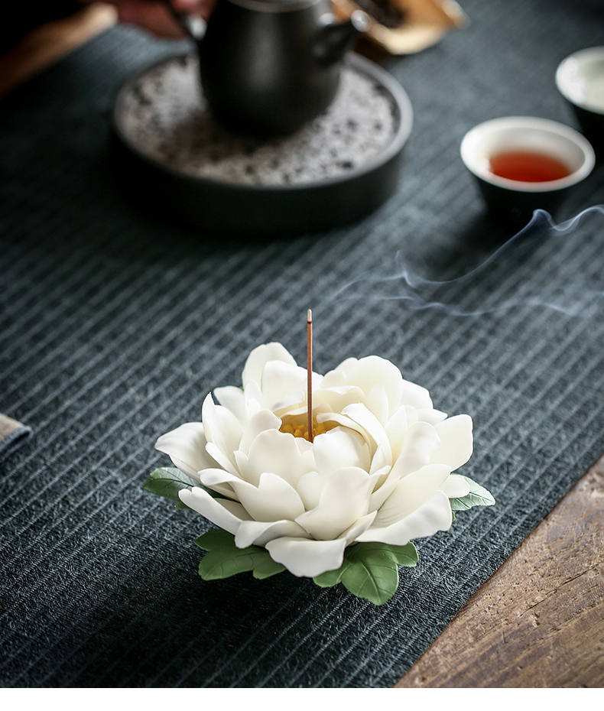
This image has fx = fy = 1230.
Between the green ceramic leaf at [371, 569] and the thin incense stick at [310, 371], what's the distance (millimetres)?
67
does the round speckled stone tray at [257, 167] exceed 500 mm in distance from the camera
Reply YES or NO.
YES
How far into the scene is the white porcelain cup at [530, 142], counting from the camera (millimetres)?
630
